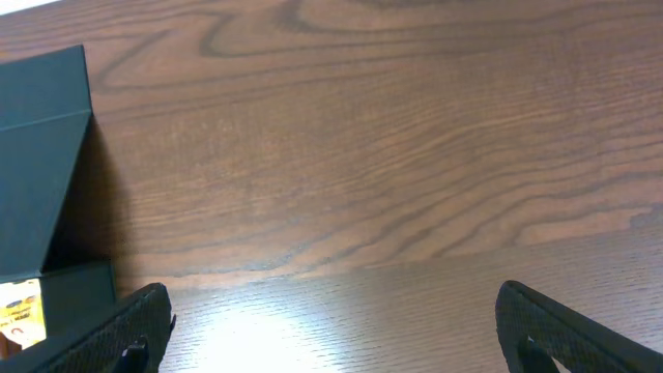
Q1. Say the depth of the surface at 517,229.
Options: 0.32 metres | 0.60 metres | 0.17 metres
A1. 0.32 metres

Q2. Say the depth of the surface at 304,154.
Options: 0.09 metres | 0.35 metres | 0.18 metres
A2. 0.35 metres

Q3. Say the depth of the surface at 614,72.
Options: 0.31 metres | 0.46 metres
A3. 0.31 metres

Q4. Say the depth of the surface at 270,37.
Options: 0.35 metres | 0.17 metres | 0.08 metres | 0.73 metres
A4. 0.35 metres

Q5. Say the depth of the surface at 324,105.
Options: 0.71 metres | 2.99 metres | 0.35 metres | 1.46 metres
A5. 0.35 metres

